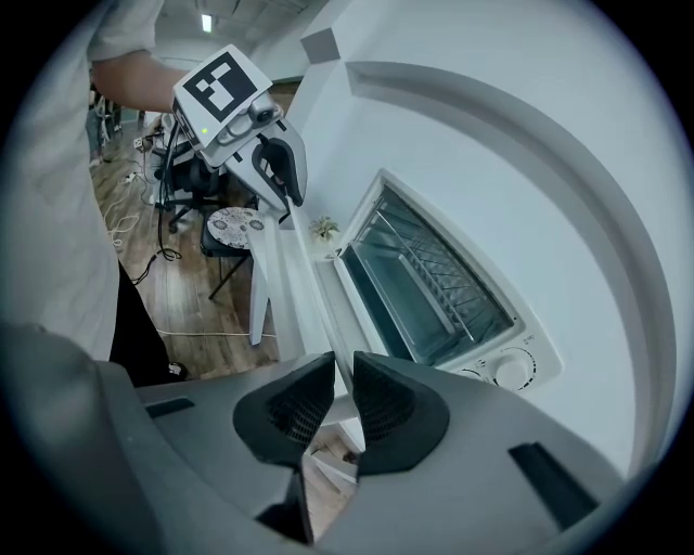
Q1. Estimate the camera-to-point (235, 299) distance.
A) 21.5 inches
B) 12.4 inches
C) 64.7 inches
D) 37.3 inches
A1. D)

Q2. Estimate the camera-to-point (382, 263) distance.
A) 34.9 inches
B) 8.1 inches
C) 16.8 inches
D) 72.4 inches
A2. C)

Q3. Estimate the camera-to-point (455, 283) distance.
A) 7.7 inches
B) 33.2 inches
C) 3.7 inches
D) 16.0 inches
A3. D)

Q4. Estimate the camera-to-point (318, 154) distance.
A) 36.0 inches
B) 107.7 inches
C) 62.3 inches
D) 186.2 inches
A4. A)

